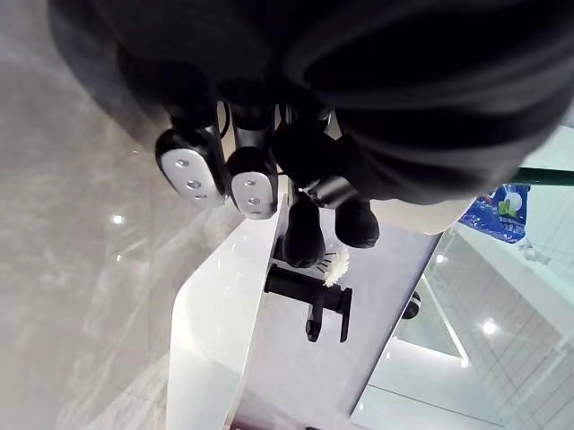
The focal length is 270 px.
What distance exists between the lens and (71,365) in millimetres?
96

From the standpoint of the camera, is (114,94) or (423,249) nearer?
(114,94)

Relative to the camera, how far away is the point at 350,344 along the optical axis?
694 millimetres

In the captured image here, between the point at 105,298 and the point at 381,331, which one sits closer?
the point at 105,298

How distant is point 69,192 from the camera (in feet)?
0.256

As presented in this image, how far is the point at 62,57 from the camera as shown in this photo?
2.60 inches

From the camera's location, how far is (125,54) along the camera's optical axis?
0.276 ft

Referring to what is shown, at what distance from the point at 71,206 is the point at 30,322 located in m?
0.035

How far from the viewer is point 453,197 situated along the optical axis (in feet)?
0.217

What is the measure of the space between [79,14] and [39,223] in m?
0.055

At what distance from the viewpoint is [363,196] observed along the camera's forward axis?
84mm

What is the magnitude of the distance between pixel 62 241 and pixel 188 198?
0.152 ft

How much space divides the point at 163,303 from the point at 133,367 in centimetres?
3.3

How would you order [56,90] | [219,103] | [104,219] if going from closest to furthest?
[56,90] → [104,219] → [219,103]

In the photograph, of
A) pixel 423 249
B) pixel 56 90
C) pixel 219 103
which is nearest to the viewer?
pixel 56 90

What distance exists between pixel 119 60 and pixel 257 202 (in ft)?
0.207

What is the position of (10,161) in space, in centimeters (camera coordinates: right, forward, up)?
(-6.5, 6.1, 1.5)

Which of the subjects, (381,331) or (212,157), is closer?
(212,157)

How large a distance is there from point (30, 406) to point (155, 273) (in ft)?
0.212

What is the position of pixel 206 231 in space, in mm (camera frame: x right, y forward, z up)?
(-61, 186, -5)

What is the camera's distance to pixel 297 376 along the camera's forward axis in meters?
0.740

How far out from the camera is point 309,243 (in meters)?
0.114

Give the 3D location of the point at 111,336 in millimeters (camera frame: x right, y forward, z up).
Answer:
(-78, 115, -47)
